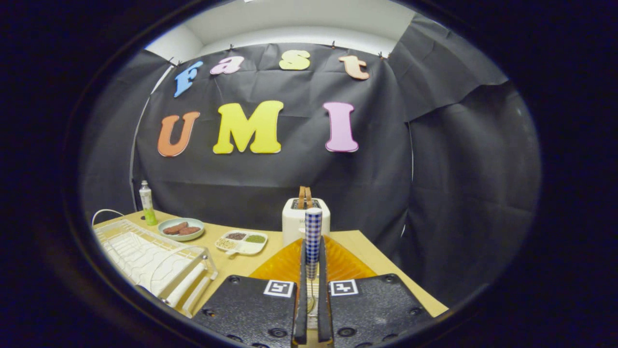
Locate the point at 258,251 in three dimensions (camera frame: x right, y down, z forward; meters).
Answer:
(-0.164, 0.253, 0.395)

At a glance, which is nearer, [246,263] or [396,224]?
[246,263]

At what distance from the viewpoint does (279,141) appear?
718mm

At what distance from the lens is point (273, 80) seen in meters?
0.703

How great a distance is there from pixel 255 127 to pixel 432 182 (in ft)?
3.007

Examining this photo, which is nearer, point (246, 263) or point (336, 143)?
point (246, 263)

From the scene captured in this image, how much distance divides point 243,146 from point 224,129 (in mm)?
162

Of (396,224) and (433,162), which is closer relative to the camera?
(433,162)

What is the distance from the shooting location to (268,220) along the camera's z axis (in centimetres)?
69.6

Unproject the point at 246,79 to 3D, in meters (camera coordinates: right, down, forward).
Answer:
(-0.396, -0.671, 0.678)

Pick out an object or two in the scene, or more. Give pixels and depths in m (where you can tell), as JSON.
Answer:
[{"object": "amber ribbed plate", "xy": [282, 265]}, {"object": "white toaster", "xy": [295, 223], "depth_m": 0.358}, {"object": "green-and-white bottle", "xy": [147, 203]}, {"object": "divided snack tray", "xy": [241, 241], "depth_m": 0.444}, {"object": "white wire dish rack", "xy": [144, 255]}]

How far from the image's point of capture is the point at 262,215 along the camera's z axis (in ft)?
2.276

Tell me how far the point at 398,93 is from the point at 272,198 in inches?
40.00

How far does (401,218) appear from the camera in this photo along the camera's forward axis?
2.445 ft

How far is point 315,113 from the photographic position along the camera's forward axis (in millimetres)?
737

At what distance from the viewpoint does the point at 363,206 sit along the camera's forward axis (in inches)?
29.33

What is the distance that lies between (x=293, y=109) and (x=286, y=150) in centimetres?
25.2

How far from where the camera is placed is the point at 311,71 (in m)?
0.731
